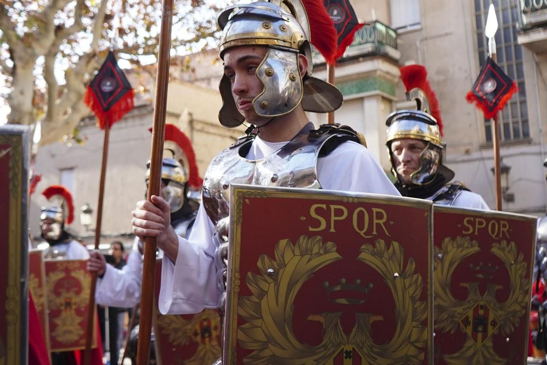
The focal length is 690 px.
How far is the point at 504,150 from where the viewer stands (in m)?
15.1

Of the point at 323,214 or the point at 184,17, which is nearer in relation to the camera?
the point at 323,214

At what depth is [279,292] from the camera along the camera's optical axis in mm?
2021

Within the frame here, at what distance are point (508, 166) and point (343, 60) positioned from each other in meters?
4.29

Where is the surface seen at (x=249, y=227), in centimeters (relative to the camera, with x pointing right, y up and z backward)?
(-7, -13, -202)

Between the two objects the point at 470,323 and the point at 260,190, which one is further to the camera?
the point at 470,323

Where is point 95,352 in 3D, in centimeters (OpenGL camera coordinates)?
(-172, -163, -667)

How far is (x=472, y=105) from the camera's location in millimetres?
15330

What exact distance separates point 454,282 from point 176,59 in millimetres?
8076

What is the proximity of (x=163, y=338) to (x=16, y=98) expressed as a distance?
442 centimetres

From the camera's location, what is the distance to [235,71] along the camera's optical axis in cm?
276

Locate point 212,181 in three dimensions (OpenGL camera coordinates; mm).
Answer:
(-247, 6, -2758)

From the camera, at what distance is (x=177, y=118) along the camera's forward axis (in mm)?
19862

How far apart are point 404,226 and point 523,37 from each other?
13.3m

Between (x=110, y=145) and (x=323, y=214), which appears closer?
(x=323, y=214)

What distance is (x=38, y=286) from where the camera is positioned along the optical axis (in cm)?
589

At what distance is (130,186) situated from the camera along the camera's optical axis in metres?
20.4

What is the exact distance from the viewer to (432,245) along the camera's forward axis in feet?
7.49

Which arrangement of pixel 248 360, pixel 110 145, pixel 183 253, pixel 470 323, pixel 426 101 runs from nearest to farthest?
pixel 248 360 → pixel 183 253 → pixel 470 323 → pixel 426 101 → pixel 110 145

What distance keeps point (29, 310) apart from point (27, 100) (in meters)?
7.00

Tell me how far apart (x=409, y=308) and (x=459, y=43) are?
14.3 metres

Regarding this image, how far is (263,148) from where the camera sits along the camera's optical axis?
2.83m

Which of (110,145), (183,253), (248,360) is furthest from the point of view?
(110,145)
